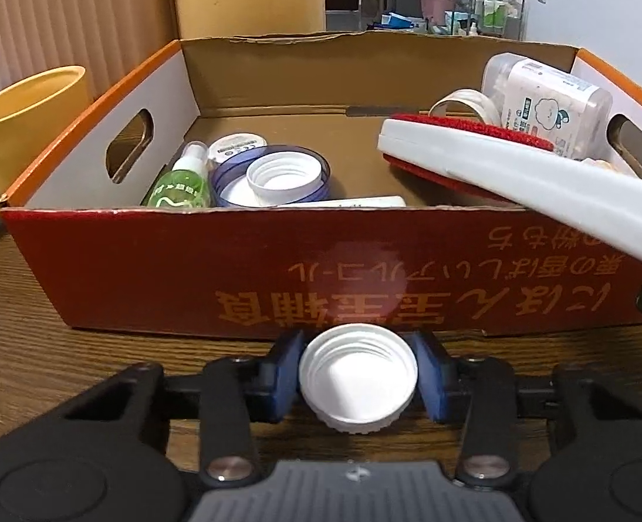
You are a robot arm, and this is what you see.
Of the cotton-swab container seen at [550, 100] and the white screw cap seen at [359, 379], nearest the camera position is the white screw cap.
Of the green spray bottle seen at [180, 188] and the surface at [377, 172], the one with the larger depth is the surface at [377, 172].
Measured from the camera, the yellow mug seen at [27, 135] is 0.21m away.
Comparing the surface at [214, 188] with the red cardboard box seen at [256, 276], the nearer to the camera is the red cardboard box seen at [256, 276].
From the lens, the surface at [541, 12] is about 1.36m away.
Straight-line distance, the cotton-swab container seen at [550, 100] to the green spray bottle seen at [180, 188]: 0.22m.
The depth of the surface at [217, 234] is 0.13m.
